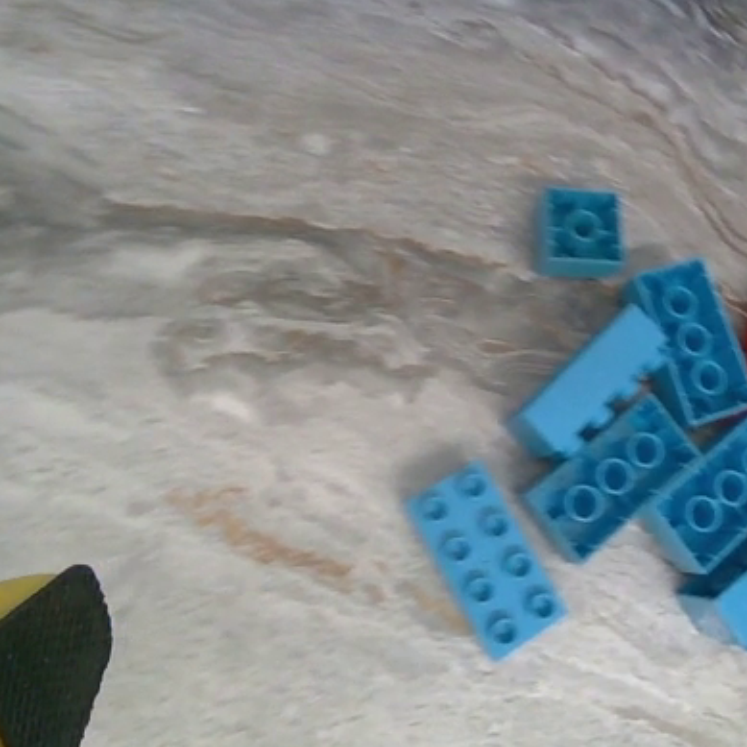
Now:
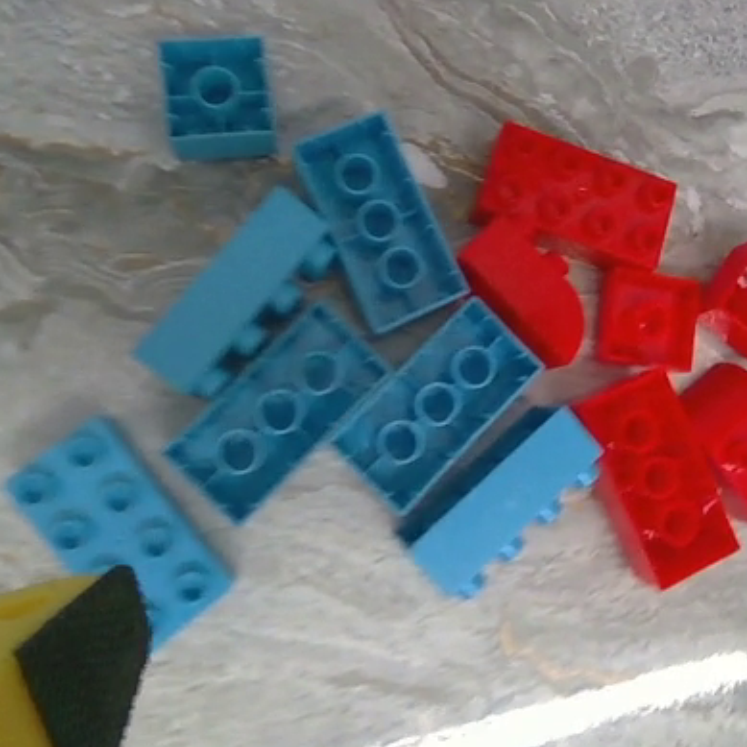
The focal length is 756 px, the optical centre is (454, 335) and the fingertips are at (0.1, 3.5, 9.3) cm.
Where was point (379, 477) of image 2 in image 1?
[686, 539]
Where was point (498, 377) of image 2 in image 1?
out of view
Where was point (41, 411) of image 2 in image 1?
[417, 451]
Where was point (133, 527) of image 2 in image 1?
[501, 550]
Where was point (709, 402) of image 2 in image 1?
out of view
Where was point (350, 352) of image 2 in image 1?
[669, 437]
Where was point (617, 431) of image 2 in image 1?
out of view
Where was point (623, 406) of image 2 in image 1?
out of view
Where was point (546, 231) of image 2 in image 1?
out of view
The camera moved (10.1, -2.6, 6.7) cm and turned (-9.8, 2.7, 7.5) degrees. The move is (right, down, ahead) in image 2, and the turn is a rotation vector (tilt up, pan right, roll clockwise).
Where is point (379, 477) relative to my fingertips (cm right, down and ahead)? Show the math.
Same point in image 1: (686, 539)
Lens distortion: small
Without the rotation = (686, 539) rotated by (9.8, -2.7, -7.5) degrees = (657, 376)
Parallax in x = 657 - 379 = 278 px
Pixels from centre = 657 - 454 = 203 px
Depth = (focal length * move right - pixels from centre * move ahead) / parallax = (756 * 10.1 - 203 * 6.7) / 278 = (7635.6 - 1360.1) / 278 = 6275.5 / 278 = 22.6 cm
Right of the camera = (x - centre x) * depth / focal length = (379 - 454) * 22.6 / 756 = -2.2 cm
Down from the camera = (y - centre y) * depth / focal length = (477 - 335) * 22.6 / 756 = 4.2 cm
Offset = (right, down, depth) - fingertips = (-2.2, 4.2, 22.6) - (0.1, 3.5, 9.3) = (-2.3, 0.7, 13.3) cm
Is that point where the fingertips would close? no
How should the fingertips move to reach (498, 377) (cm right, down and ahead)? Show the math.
Same point in image 1: out of view, so can't triangulate
Depth by eye ≈ 23.6 cm
Right of the camera = (x - centre x) * depth / focal length = (498 - 454) * 23.6 / 756 = 1.4 cm
Down from the camera = (y - centre y) * depth / focal length = (377 - 335) * 23.6 / 756 = 1.3 cm
Offset = (right, down, depth) - fingertips = (1.4, 1.3, 23.6) - (0.1, 3.5, 9.3) = (1.3, -2.2, 14.3) cm
Is that point where the fingertips would close? no
